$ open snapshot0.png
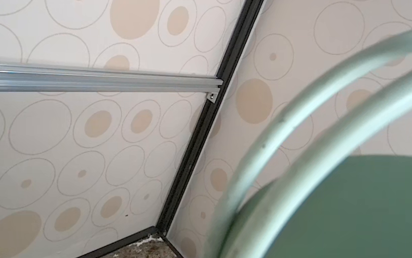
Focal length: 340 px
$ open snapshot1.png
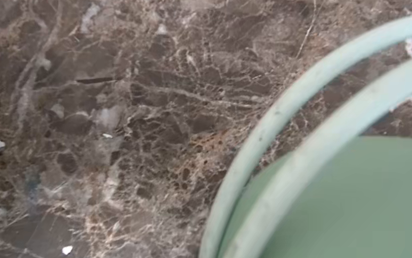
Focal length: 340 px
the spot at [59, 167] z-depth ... 164 mm
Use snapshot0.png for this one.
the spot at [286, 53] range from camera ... 781 mm
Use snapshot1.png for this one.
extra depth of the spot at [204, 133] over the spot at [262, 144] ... 97 mm
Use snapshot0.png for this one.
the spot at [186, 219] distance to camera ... 996 mm
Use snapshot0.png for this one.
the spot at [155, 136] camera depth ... 822 mm
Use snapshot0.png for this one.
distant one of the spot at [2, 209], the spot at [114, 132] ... The spot at [114, 132]
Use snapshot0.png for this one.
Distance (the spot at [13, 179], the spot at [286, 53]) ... 603 mm
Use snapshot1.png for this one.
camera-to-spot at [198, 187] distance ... 180 mm
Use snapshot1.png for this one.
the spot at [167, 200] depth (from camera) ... 176 mm
